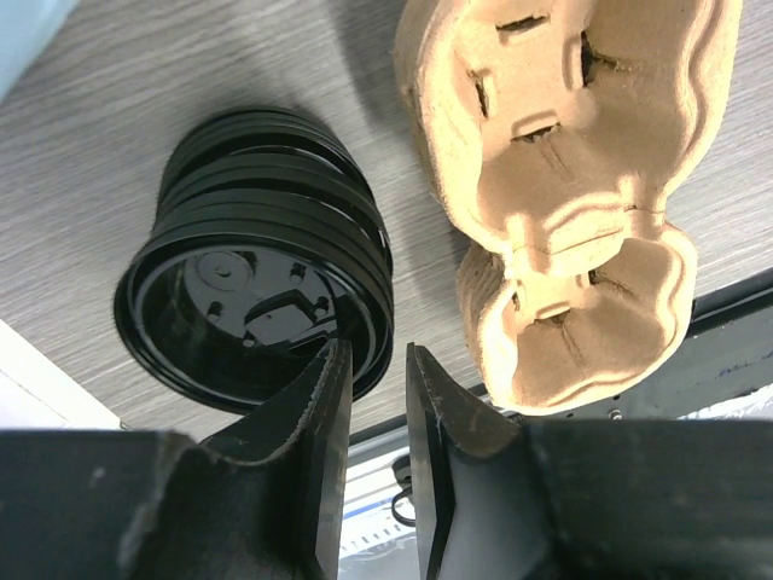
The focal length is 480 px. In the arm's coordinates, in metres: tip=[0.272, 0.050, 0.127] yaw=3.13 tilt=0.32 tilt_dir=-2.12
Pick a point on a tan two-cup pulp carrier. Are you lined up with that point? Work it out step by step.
Tan two-cup pulp carrier: at (564, 114)
Going straight down, the gripper lands at: (368, 315)
Offset right in the picture ≈ 0.094 m
Offset up in the picture ≈ 0.049 m
Picture right, in the arm's axes = (cos(yaw), sin(yaw)) = (cos(3.13), sin(3.13)) = (-1.000, 0.012)
Picture up, in the arm's axes = (-sin(yaw), cos(yaw)) = (-0.012, -1.000)
Move = offset right × picture right + offset up × picture up = 0.094 × (-1.000, 0.012) + 0.049 × (-0.012, -1.000) = (-0.095, -0.048) m
Target = tip + move = (0.272, 0.050) + (-0.095, -0.048) = (0.177, 0.002) m
Length of the move = √((-0.095)² + (-0.048)²) = 0.106 m
Lined up (within 0.02 m)? 0.106 ≥ 0.02, so no
